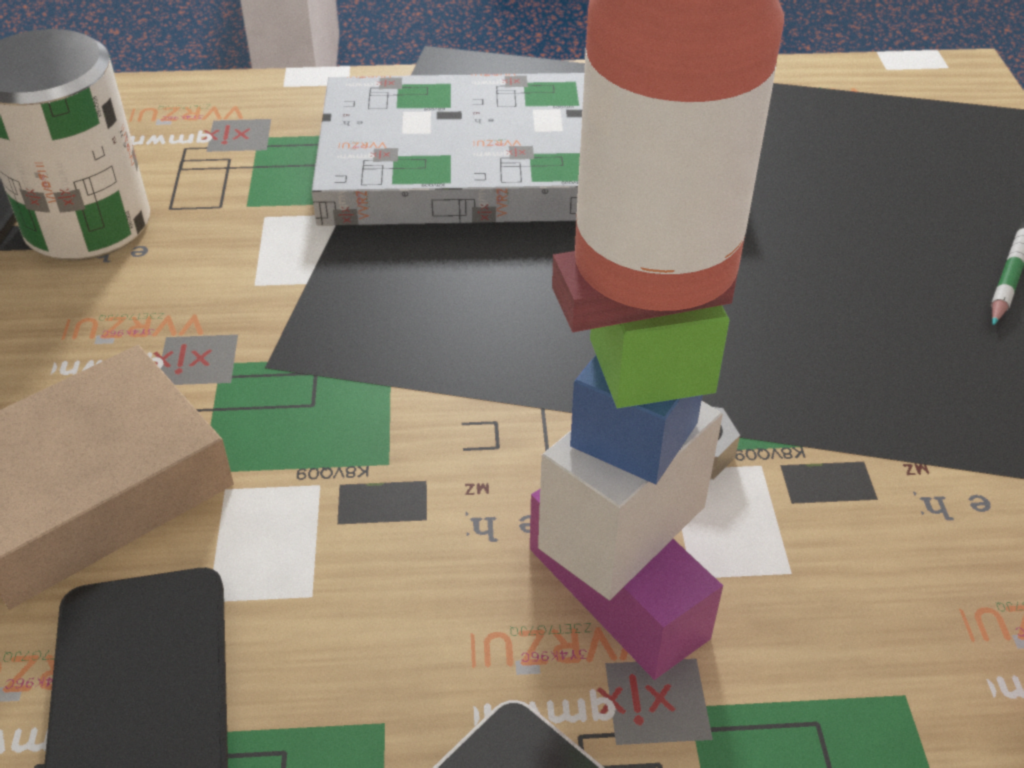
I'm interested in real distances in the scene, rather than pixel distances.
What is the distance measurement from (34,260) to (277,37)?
1.183 meters

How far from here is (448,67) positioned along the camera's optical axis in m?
0.826

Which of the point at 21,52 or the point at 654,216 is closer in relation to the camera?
the point at 654,216

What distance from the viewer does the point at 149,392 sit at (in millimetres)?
551

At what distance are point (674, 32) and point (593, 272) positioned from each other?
88mm

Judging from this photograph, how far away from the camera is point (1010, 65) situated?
7.096 ft

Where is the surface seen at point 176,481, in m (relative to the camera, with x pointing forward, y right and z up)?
(0.527, -0.152, -0.044)

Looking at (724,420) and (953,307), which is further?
(953,307)

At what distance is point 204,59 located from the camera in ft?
7.101

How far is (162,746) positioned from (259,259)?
0.309m

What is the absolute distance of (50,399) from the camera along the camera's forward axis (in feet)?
1.796

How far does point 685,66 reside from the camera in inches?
11.98

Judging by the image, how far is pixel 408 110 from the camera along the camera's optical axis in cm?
73.9

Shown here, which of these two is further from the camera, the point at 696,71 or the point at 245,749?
the point at 245,749

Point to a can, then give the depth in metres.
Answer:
(67, 147), 0.618 metres

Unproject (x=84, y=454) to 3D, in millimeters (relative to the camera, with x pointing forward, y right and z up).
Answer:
(523, -192, -32)

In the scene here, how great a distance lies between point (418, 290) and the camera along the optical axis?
2.149 feet

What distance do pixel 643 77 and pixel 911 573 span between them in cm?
30.4
